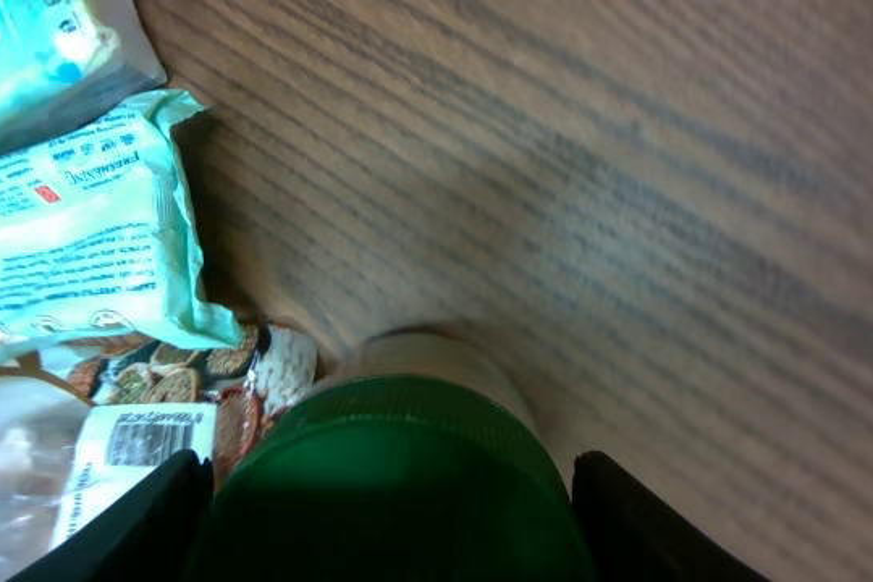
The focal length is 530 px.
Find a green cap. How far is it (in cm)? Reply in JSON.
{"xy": [398, 485], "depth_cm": 8.0}
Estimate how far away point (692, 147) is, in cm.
14.8
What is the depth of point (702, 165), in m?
0.148
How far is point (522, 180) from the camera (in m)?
0.155
